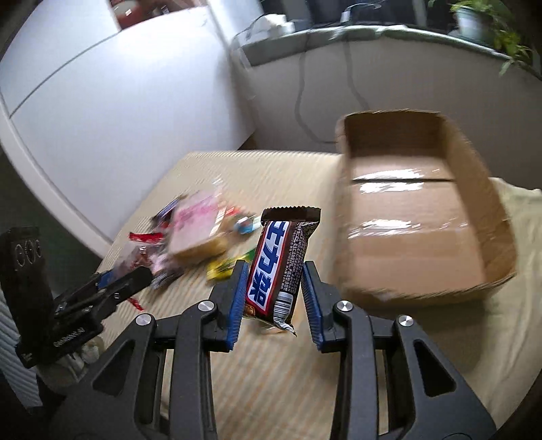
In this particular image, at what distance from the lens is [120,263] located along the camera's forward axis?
15.8cm

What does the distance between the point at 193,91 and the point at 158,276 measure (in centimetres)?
49.1

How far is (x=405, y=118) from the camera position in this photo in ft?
0.800

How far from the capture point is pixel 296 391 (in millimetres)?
133

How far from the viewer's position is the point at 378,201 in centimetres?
23.2

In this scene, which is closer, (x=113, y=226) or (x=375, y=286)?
(x=375, y=286)

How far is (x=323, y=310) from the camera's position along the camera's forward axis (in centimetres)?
7.6

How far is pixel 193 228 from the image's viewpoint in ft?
0.853

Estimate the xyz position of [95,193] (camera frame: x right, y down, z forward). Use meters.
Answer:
(-0.379, -0.045, 0.328)

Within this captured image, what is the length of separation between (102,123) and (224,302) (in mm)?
469

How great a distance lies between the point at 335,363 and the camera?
14.2 cm

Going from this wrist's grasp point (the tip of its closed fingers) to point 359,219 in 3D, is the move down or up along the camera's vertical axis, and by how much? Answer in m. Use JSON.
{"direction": "up", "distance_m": 0.030}

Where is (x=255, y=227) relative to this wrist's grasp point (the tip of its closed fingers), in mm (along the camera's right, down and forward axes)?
(-22, -19, 138)

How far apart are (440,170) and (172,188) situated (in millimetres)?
485

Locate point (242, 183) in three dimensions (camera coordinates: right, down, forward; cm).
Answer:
(-4.9, -4.9, 33.9)

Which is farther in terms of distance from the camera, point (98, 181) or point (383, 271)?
point (98, 181)

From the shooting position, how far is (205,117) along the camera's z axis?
0.545 m

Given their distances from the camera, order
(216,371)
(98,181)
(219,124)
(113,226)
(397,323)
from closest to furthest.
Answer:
(397,323) < (216,371) < (98,181) < (113,226) < (219,124)

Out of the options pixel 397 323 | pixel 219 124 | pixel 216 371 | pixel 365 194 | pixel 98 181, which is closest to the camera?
pixel 397 323

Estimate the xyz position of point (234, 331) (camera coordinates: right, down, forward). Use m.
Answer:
(-0.015, 0.046, 0.072)

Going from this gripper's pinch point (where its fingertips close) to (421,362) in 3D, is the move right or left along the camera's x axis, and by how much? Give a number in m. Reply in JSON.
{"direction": "right", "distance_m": 0.051}

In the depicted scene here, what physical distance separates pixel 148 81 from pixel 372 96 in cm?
57.7

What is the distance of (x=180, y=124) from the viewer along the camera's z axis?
1.580ft

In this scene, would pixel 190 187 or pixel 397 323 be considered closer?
pixel 397 323

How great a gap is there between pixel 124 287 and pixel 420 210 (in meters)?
0.305

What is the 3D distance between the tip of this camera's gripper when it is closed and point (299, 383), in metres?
0.116

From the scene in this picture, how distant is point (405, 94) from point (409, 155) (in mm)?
293
